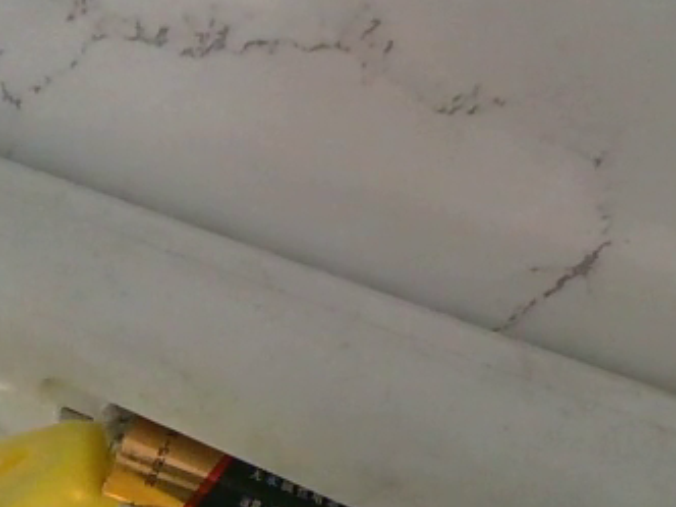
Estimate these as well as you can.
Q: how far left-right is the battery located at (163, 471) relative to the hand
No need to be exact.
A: I'd say 1 in to the left.
